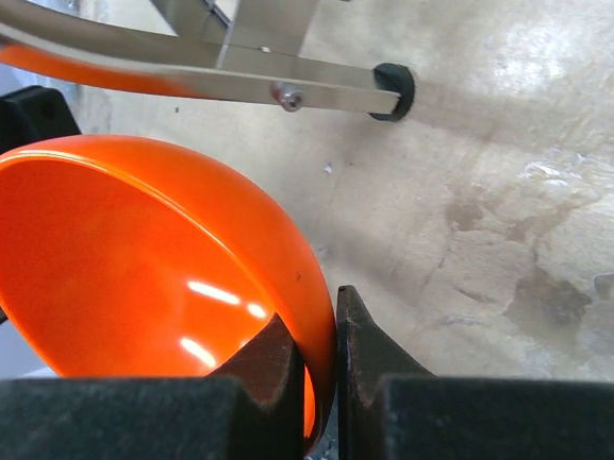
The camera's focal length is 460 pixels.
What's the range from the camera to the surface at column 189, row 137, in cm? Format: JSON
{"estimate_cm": 35.0}
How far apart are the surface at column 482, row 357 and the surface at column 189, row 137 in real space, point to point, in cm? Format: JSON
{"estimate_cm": 26.0}
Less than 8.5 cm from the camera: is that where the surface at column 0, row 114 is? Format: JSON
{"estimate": false}
